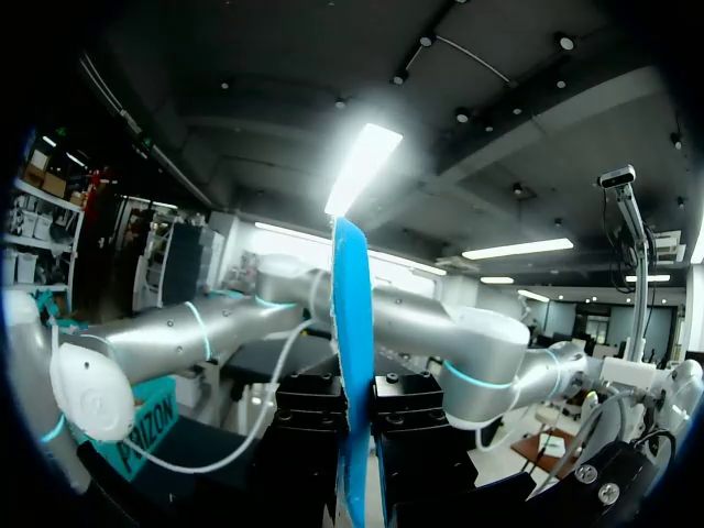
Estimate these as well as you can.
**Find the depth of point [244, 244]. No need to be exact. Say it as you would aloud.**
six hundred thirty-five centimetres

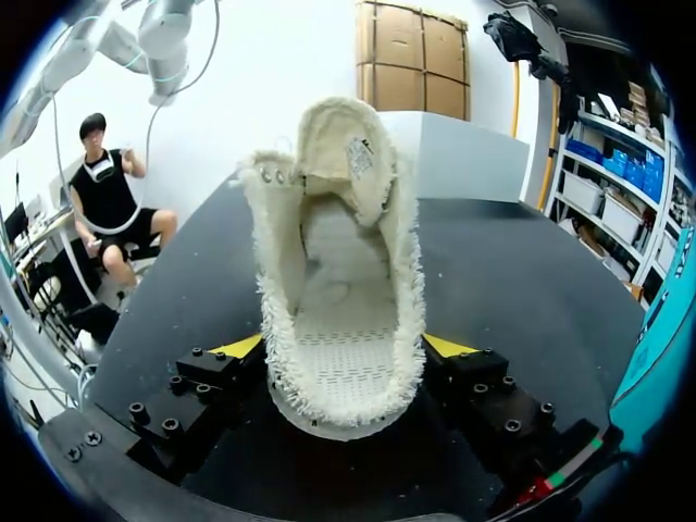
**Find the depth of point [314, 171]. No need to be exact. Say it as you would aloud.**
seventeen centimetres

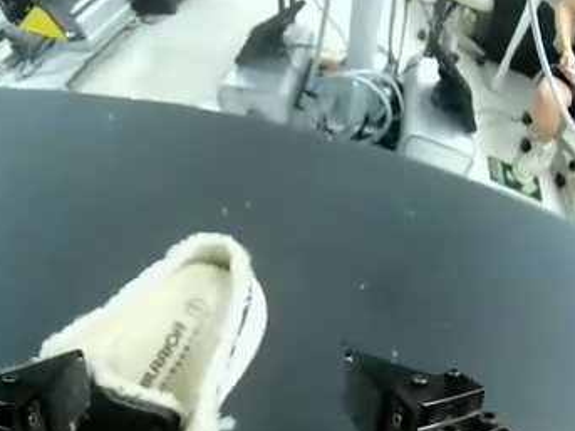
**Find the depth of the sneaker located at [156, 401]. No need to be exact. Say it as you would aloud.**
fourteen centimetres

